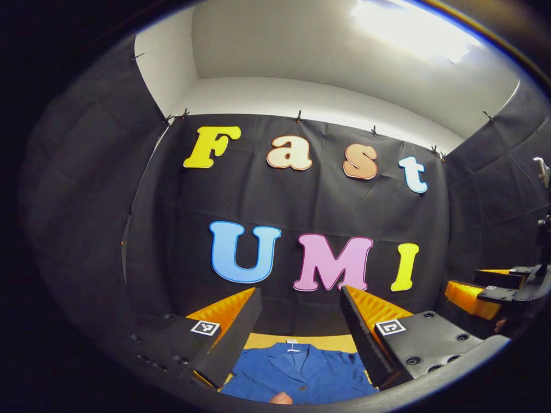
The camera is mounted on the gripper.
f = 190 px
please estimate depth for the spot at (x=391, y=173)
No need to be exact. 0.90 m
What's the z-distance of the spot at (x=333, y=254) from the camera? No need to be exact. 0.79 m
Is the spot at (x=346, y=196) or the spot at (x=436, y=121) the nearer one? the spot at (x=346, y=196)
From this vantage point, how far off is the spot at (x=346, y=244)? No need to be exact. 0.80 m
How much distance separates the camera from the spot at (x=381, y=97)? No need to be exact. 1.84 m
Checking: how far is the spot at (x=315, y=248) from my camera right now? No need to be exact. 0.81 m
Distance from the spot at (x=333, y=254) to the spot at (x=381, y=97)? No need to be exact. 2.58 m
